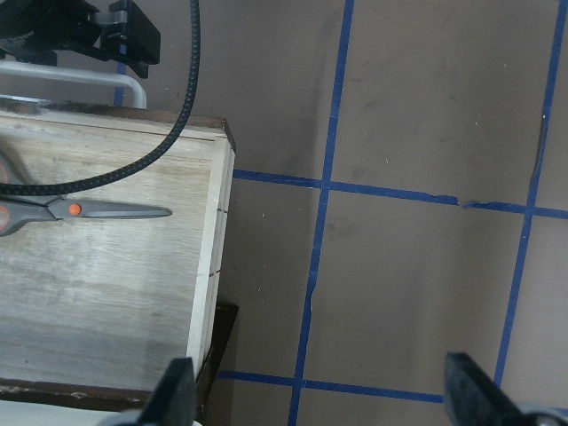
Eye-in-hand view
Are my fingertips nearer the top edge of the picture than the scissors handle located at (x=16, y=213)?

no

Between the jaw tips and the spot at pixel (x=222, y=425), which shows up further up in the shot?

the jaw tips

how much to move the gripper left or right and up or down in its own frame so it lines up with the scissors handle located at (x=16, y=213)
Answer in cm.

left by 24.5 cm / up by 3.9 cm

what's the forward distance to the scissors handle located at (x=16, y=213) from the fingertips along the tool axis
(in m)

approx. 0.194 m

